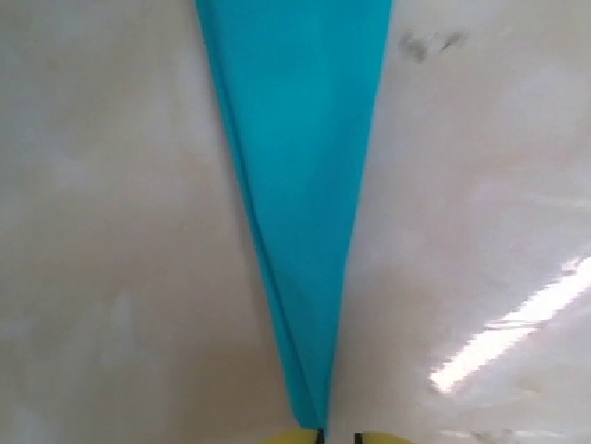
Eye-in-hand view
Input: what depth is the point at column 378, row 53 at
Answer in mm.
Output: approx. 104 mm
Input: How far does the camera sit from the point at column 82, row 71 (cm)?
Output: approx. 10.5 cm
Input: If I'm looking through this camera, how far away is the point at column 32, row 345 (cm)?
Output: approx. 11.0 cm
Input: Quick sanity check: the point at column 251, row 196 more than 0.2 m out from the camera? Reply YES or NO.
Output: NO
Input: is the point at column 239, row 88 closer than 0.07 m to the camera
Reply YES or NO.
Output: NO
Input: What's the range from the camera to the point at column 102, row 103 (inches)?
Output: approx. 4.2 in
